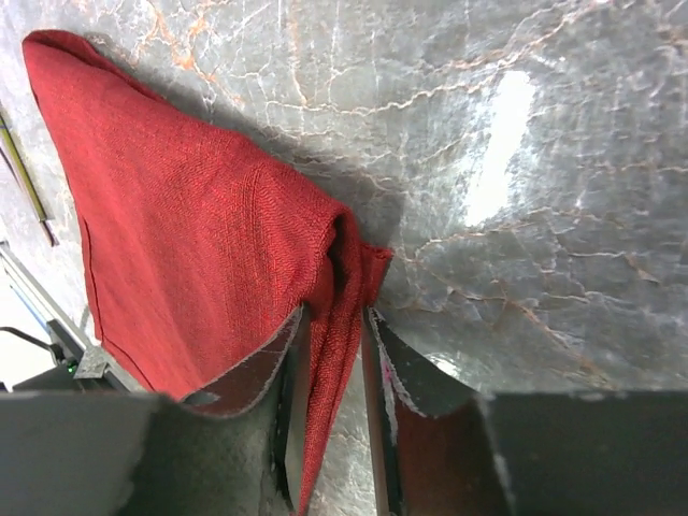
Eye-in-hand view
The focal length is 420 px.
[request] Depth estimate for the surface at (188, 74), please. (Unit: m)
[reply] ~0.179 metres
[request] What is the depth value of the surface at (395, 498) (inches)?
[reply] ~3.0 inches
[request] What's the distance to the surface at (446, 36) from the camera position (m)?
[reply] ~0.104 metres
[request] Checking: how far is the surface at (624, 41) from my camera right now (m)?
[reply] ~0.082 metres
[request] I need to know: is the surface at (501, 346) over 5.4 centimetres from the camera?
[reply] Yes
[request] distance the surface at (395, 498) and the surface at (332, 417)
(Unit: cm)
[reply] ~10.6 centimetres
